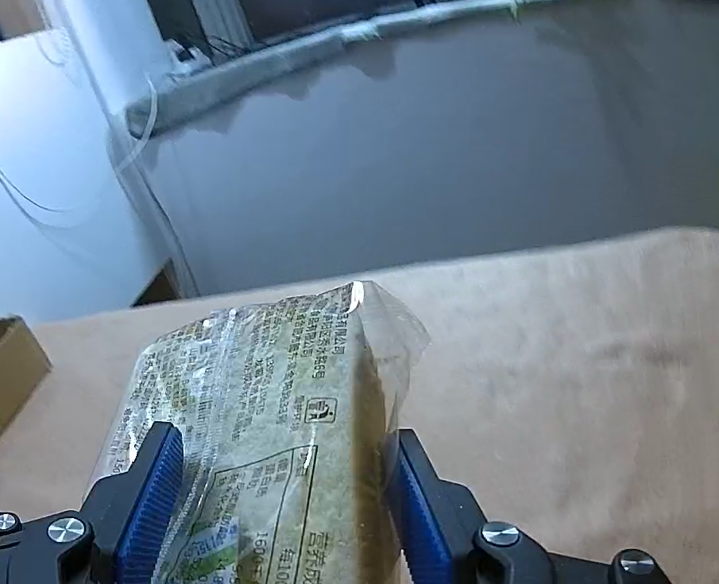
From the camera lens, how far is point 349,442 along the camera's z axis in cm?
10.3

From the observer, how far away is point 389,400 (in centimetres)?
12.1

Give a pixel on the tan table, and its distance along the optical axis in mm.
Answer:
(631, 384), 254 mm

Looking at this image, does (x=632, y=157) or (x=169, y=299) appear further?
(x=169, y=299)

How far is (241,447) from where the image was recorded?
4.27 inches

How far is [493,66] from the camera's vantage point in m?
0.680

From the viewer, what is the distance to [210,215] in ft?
2.901

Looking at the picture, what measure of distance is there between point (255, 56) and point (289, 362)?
0.729 m

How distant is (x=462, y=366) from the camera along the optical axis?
0.306m

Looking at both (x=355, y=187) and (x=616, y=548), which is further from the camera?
(x=355, y=187)

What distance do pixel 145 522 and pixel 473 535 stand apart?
63mm

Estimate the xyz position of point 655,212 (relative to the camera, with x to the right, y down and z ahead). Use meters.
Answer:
(0.541, -0.145, 0.763)

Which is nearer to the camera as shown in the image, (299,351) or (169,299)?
(299,351)

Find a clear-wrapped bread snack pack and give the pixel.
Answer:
(265, 471)

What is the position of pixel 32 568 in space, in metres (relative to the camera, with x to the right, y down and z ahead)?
(-0.050, 0.045, 0.056)

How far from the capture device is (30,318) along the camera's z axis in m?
0.586

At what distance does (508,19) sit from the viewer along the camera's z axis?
0.637 metres

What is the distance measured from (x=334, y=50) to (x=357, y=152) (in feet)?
0.565

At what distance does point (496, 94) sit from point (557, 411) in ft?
1.940
